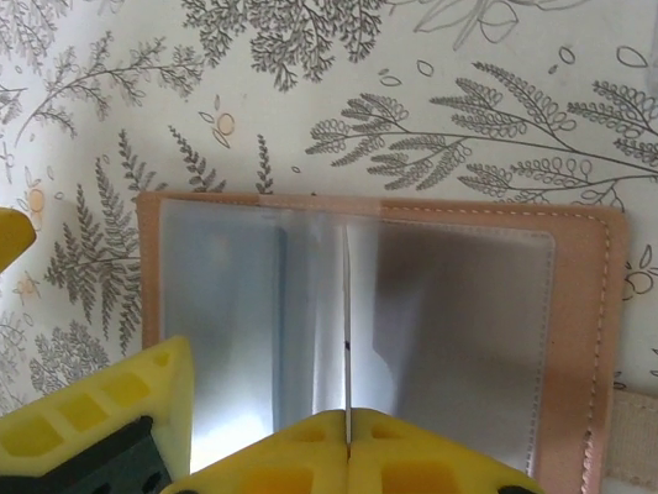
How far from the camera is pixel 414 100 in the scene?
5.12 inches

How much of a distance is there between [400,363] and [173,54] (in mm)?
135

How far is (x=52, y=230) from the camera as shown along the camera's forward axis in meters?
0.23

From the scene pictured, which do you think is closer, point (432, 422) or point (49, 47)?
point (432, 422)

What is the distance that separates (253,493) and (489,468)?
1.36 inches

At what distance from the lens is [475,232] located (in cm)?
12.3

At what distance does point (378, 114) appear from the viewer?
0.14m

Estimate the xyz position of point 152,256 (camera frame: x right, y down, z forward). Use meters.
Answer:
(-0.069, 0.004, 0.191)

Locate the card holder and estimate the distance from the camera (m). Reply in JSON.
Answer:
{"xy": [578, 326], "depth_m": 0.112}

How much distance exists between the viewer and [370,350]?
142 millimetres

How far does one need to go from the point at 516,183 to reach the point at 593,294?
0.03 meters

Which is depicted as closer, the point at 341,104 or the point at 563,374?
the point at 563,374

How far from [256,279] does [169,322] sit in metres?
0.05

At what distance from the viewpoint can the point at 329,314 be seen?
0.15 m

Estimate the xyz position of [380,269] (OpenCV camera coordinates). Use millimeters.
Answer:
(15, 7, 139)

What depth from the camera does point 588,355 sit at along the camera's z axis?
111 mm

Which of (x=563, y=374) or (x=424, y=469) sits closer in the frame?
(x=424, y=469)

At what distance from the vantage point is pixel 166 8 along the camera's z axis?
0.18 meters
